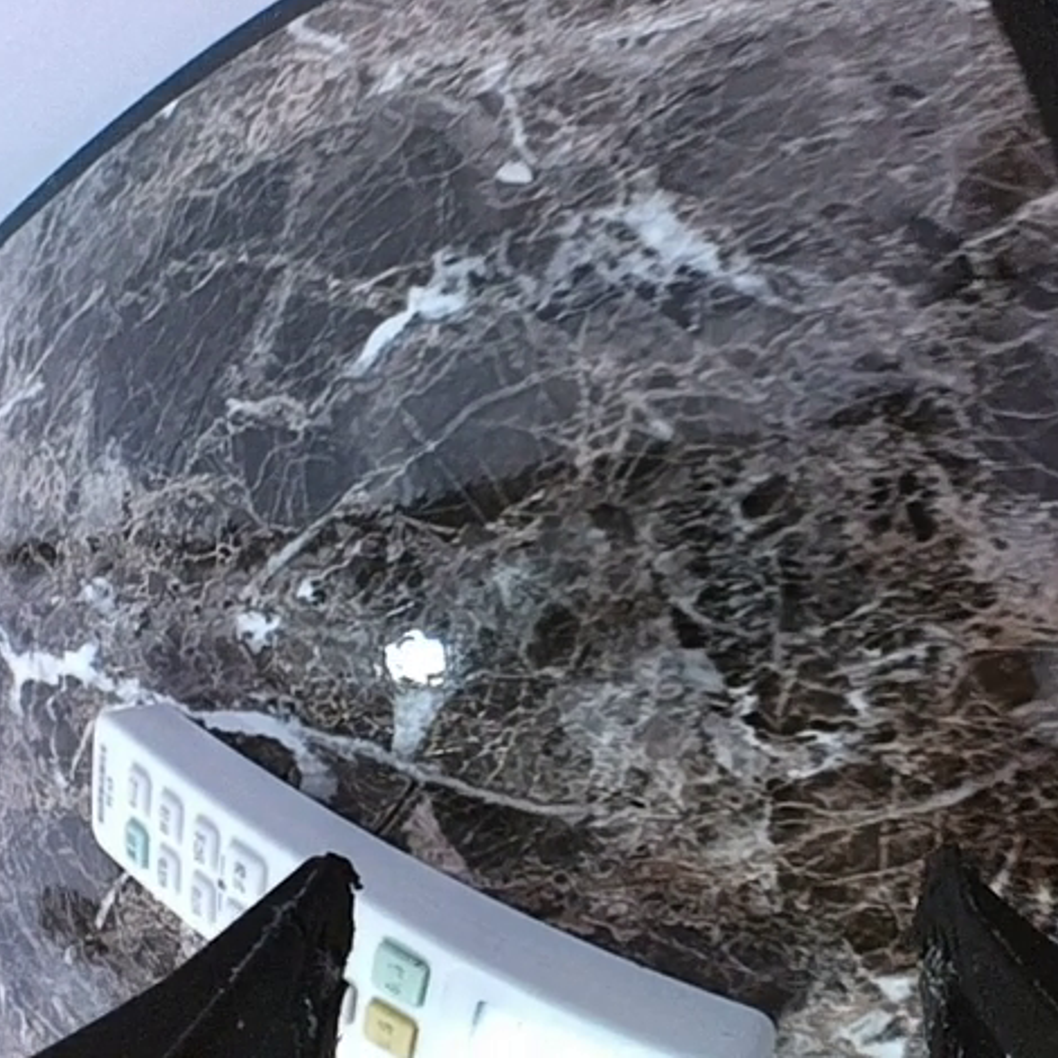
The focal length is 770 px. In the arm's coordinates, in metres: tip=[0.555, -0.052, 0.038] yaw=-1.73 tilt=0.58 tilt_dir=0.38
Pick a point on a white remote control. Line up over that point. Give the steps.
White remote control: at (455, 978)
Where the gripper would land: (678, 854)
Error right in the image ≈ -0.031 m
Error up in the image ≈ -0.019 m
Image right, in the arm's axes = (cos(yaw), sin(yaw)) = (cos(-1.73), sin(-1.73)) = (-0.159, -0.987)
Image up, in the arm's axes = (-sin(yaw), cos(yaw)) = (0.987, -0.159)
Move = error right · image right + error up · image up = -0.031 · (-0.159, -0.987) + (-0.019) · (0.987, -0.159) = (-0.014, 0.034) m
Target = tip + move = (0.555, -0.052) + (-0.014, 0.034) = (0.541, -0.018) m
Distance to move = √((-0.014)² + 0.034²) = 0.037 m
Lined up before moving (within 0.02 m)? 0.037 ≥ 0.02, so no
